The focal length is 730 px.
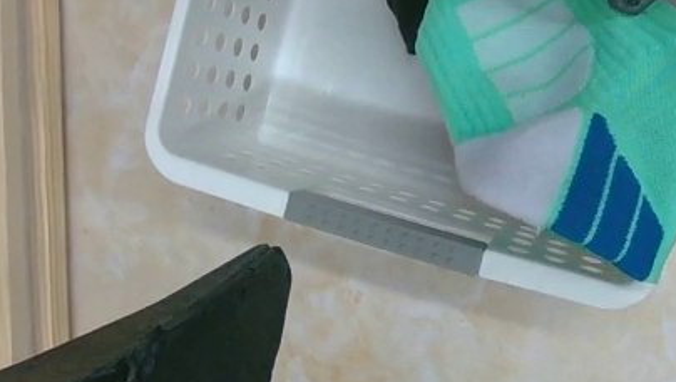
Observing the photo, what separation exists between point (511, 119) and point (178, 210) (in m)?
0.211

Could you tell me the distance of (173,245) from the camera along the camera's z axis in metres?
0.405

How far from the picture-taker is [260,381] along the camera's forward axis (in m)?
0.140

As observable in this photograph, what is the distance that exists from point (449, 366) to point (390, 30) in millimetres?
168

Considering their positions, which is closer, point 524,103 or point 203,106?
point 524,103

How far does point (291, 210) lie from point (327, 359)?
0.390ft

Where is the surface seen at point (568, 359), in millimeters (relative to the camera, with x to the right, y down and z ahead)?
(111, 82, 339)

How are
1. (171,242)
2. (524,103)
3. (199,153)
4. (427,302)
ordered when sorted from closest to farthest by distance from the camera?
(524,103) → (199,153) → (427,302) → (171,242)

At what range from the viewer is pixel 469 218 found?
32.4 cm

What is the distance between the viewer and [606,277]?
25.5cm

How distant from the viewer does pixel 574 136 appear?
232mm

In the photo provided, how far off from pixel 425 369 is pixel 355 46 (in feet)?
0.540

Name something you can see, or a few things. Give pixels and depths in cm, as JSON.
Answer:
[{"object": "white slotted plastic basket", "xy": [223, 56], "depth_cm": 33.5}]

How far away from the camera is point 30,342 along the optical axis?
401mm

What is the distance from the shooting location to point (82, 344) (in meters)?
0.104

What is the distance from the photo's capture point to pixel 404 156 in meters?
0.357

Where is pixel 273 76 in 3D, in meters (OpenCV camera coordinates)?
(-0.030, -0.057, 0.375)

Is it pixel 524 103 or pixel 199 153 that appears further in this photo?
pixel 199 153
